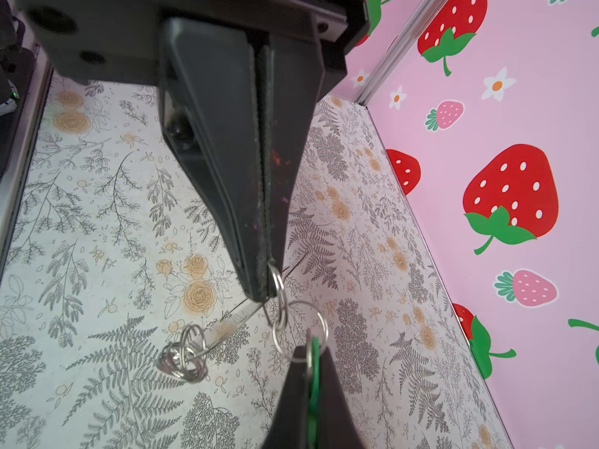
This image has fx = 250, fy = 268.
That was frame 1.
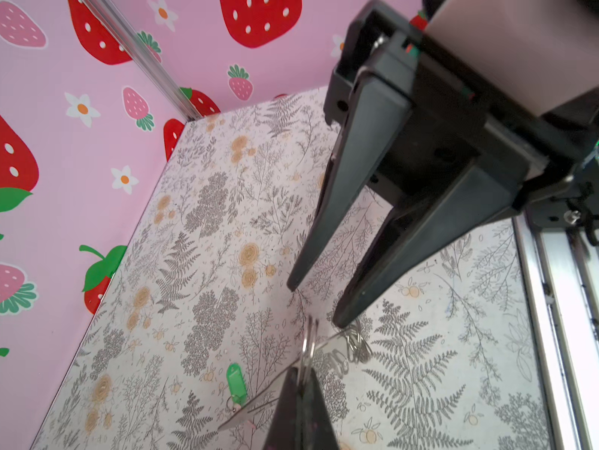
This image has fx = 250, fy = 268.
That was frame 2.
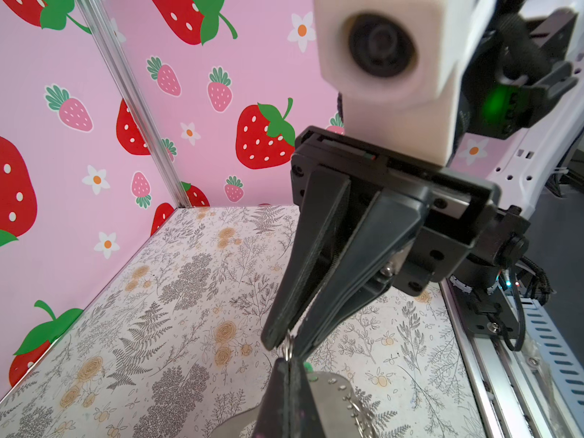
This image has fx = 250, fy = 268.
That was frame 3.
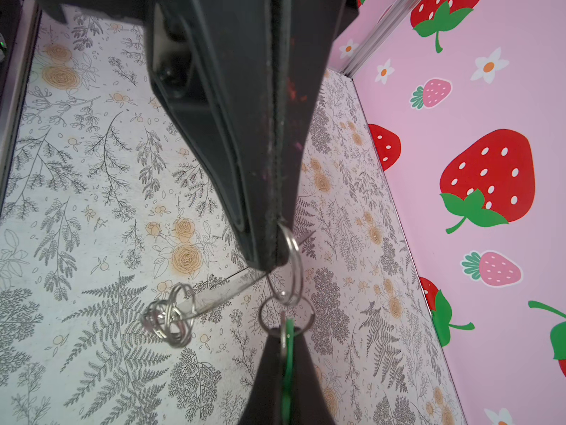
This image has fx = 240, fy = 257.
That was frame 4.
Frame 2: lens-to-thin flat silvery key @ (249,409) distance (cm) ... 31.2
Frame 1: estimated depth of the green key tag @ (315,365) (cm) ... 8.2
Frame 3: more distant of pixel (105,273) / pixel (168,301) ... pixel (105,273)
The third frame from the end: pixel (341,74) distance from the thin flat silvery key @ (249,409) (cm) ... 35.5
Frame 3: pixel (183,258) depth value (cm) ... 60.2
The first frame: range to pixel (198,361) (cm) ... 30.1
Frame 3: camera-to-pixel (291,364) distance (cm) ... 8.1
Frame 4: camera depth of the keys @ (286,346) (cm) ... 8.4
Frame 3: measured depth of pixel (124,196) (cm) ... 65.9
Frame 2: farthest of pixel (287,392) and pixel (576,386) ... pixel (576,386)
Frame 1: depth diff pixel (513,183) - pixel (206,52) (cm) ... 42.9
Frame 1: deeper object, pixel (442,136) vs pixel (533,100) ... pixel (442,136)
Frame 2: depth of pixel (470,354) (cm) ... 25.7
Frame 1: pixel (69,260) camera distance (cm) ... 29.9
